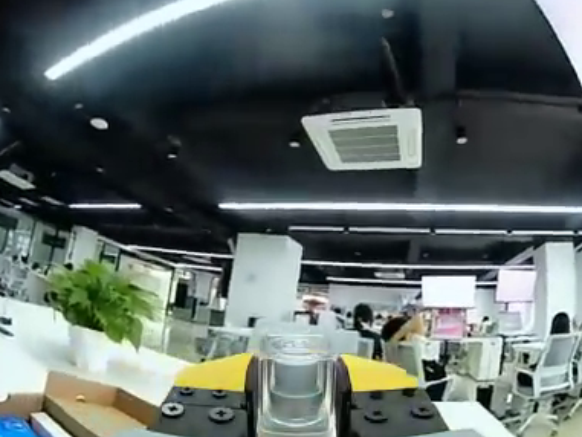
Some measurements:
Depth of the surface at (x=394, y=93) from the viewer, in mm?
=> 2049 mm
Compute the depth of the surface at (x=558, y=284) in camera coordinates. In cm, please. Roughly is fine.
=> 239 cm
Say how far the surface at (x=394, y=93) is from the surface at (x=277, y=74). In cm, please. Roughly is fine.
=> 83 cm
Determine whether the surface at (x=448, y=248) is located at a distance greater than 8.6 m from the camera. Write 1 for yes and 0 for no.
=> 0
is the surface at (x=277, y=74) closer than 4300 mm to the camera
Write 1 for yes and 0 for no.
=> 1
